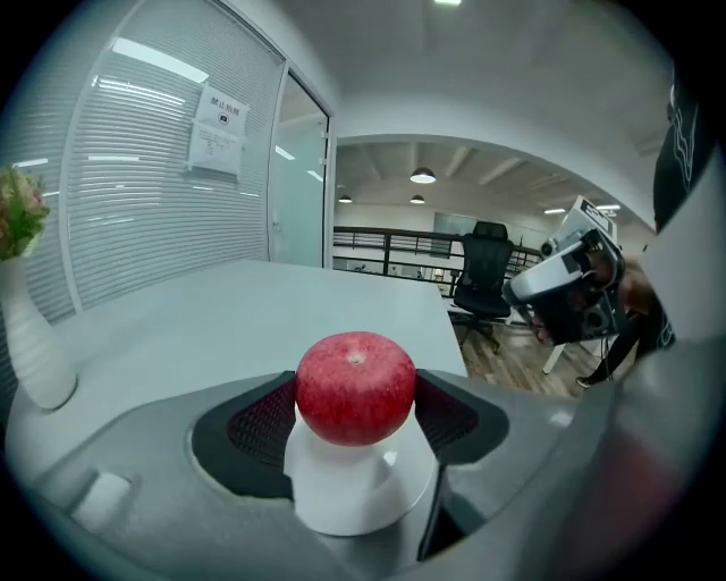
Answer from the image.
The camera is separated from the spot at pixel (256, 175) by 88 cm.
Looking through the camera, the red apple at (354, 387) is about 7 cm away.
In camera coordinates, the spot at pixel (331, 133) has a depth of 160 cm.
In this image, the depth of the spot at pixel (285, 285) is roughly 51 cm.
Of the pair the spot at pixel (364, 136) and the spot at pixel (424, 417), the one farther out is the spot at pixel (364, 136).
